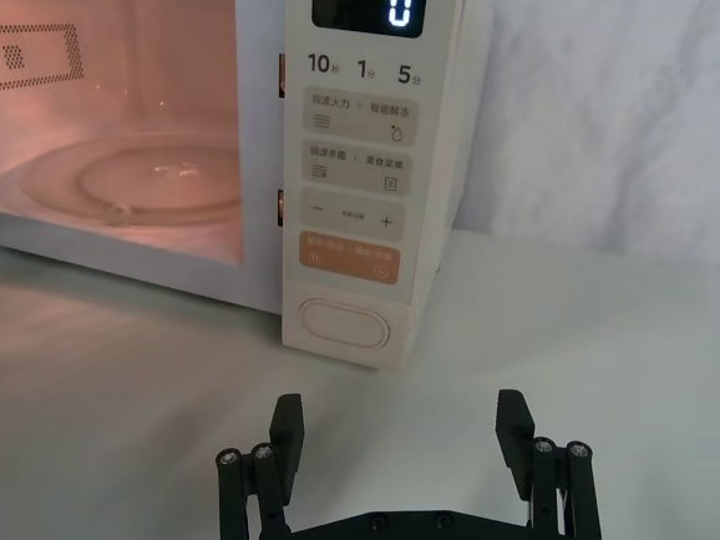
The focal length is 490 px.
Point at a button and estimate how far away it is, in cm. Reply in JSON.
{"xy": [346, 324], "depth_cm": 29.5}
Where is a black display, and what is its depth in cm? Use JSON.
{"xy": [369, 1], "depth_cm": 21.7}
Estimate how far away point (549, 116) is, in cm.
54.4
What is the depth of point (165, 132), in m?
0.573
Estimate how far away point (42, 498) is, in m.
0.226
